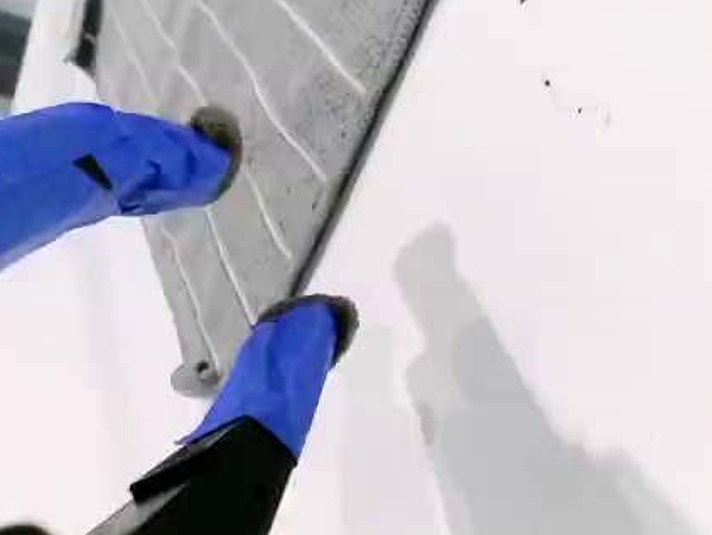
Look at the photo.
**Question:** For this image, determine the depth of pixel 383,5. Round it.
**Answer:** It's 7 inches away.

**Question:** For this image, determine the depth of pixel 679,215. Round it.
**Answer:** It's 4 inches away.

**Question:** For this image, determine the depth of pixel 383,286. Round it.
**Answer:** It's 7 inches away.

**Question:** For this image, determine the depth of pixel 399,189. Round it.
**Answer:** It's 7 inches away.

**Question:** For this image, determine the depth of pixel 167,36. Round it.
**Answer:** It's 13 inches away.

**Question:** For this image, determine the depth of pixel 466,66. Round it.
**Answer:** It's 6 inches away.

